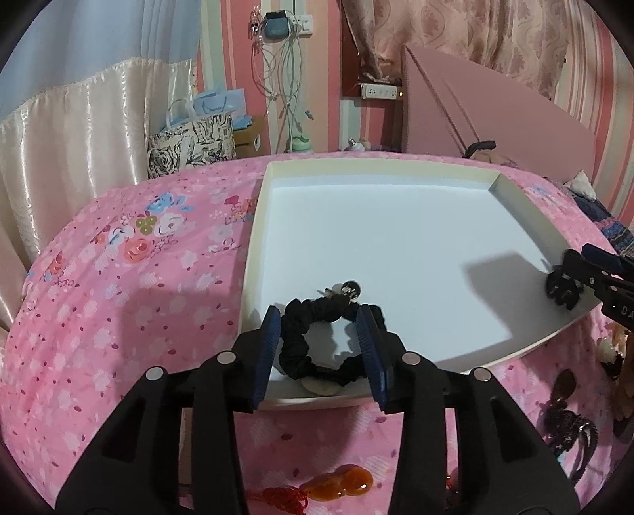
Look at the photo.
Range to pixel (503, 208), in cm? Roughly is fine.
Maybe 26 centimetres.
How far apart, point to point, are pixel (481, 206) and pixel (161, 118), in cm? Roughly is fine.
About 81 centimetres.
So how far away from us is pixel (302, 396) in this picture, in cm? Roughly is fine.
Estimated at 12 centimetres.
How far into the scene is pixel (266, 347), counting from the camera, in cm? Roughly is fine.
Roughly 9 centimetres from the viewpoint.
